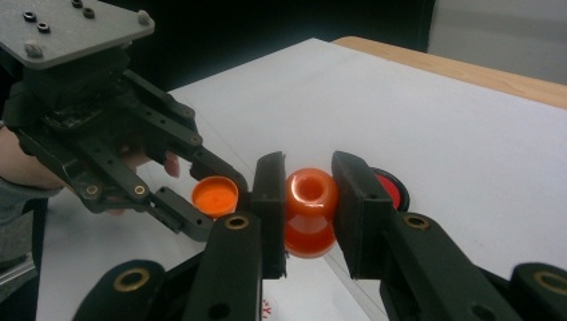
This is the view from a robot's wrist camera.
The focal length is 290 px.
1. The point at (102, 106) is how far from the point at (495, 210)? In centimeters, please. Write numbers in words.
twenty-eight centimetres
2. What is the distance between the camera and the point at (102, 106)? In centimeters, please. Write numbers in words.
seventeen centimetres
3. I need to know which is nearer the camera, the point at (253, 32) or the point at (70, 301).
the point at (70, 301)
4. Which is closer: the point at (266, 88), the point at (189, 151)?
the point at (189, 151)
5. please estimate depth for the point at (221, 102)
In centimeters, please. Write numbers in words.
forty-three centimetres
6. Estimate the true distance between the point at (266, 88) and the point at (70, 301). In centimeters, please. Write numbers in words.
thirty-four centimetres
